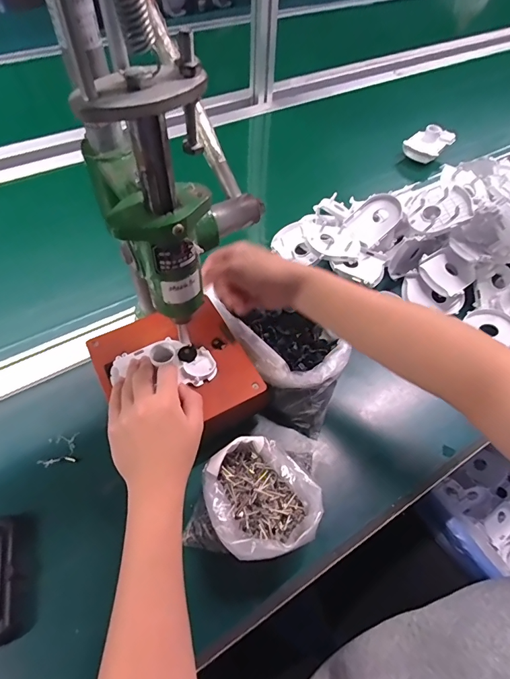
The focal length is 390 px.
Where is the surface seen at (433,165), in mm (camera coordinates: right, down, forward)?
(362, -353, 796)

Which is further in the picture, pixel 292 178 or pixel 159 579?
pixel 292 178

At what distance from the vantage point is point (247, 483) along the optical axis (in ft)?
1.266

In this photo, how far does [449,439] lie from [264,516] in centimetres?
23.8

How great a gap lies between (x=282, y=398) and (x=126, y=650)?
0.860 feet

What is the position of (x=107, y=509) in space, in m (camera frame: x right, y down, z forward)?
(-0.156, 0.179, 0.413)

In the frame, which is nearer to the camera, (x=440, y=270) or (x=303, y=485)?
(x=303, y=485)

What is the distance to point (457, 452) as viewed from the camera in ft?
1.444

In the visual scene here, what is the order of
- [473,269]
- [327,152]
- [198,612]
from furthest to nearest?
[327,152] → [473,269] → [198,612]

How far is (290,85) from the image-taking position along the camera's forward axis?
3.183 ft

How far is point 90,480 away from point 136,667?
0.195 metres

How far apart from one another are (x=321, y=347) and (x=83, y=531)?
1.107 ft

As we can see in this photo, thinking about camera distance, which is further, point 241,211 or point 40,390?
point 40,390

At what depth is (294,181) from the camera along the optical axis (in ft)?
4.605

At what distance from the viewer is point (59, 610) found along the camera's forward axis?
14.00 inches

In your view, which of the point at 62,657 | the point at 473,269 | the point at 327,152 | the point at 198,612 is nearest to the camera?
the point at 62,657

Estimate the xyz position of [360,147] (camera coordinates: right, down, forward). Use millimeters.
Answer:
(339, -618, 1269)

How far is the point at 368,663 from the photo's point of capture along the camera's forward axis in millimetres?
341

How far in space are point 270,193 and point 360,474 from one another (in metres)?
1.202

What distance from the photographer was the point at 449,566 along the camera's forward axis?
0.551m

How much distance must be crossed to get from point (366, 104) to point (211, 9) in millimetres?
553

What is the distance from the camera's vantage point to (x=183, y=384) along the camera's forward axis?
0.401 meters

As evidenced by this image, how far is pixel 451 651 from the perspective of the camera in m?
0.267
